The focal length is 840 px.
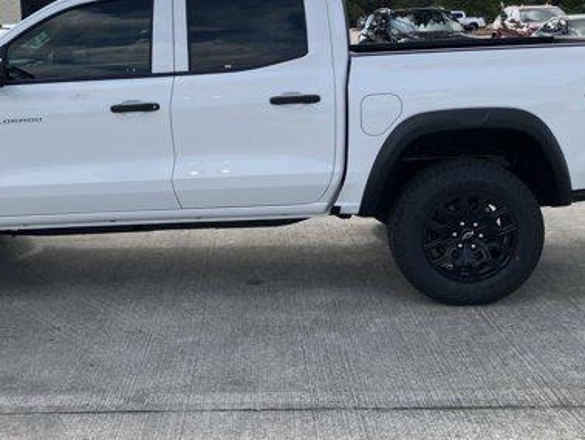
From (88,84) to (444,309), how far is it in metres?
2.44

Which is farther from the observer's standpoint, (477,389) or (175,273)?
(175,273)

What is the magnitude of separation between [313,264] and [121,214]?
5.30 ft

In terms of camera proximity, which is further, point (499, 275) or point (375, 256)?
point (375, 256)

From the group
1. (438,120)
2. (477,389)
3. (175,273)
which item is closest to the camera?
(477,389)

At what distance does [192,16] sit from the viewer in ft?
15.9

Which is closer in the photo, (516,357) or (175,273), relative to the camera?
(516,357)

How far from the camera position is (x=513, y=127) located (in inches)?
189

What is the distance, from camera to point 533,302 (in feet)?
16.9

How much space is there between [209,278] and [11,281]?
1.34m

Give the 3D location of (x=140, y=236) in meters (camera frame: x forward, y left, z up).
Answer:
(6.74, 1.23, -0.13)

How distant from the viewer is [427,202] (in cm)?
489

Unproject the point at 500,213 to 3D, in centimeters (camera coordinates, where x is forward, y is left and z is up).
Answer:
(497, -119, 4)

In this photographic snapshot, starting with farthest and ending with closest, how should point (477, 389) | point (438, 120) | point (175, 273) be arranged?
1. point (175, 273)
2. point (438, 120)
3. point (477, 389)

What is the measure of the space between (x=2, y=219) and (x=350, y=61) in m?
2.23

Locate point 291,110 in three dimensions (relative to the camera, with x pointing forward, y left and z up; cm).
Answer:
(475, 0, 62)

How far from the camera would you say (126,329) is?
15.5ft

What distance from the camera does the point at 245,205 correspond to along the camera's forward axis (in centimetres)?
491

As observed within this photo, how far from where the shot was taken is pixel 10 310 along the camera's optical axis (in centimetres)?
502

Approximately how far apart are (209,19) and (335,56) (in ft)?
2.50

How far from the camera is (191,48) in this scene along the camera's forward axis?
4788mm

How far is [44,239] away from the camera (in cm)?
665

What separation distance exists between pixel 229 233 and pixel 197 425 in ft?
10.7
